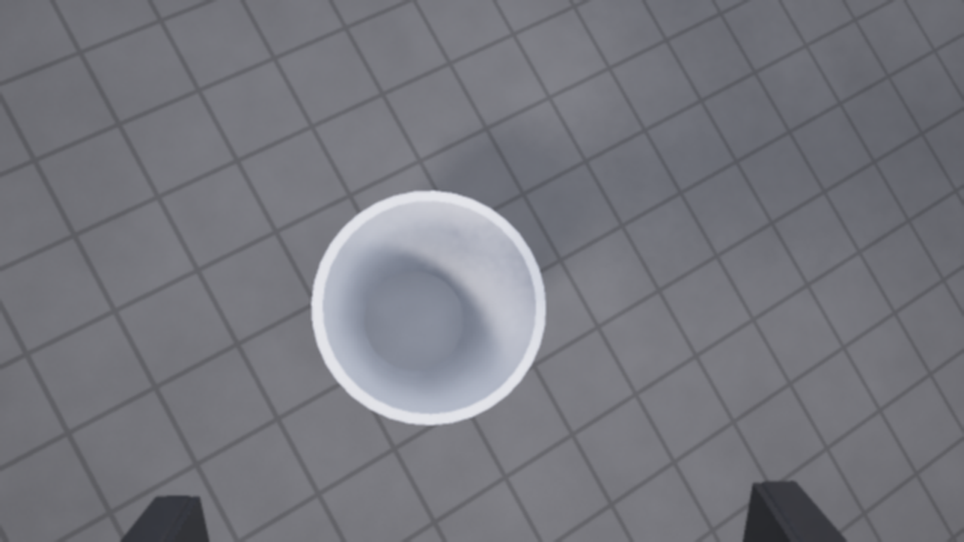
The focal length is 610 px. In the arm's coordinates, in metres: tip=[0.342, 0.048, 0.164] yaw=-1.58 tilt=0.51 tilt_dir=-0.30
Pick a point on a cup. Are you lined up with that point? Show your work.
Cup: at (428, 307)
Spot straight below the gripper: (414, 415)
Offset right in the picture ~ 0.007 m
Offset up in the picture ~ 0.048 m
Picture right, in the arm's axes = (cos(yaw), sin(yaw)) = (cos(-1.58), sin(-1.58)) = (-0.009, -1.000)
Picture up, in the arm's axes = (-sin(yaw), cos(yaw)) = (1.000, -0.009)
Move = offset right * picture right + offset up * picture up = 0.007 * (-0.009, -1.000) + 0.048 * (1.000, -0.009) = (0.048, -0.007) m
Goal = tip + move = (0.342, 0.048) + (0.048, -0.007) = (0.390, 0.041) m
Distance to move = sqrt(0.048**2 + (-0.007)**2) = 0.049 m
Lined up (within 0.02 m)? 0.049 >= 0.02, so no
